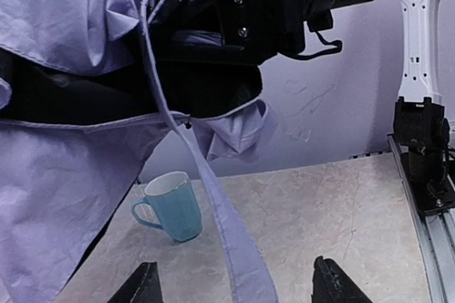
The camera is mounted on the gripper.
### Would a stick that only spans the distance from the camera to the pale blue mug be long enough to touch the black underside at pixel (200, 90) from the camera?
yes

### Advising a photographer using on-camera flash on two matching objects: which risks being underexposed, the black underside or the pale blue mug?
the pale blue mug

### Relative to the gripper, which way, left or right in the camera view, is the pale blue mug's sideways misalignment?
left

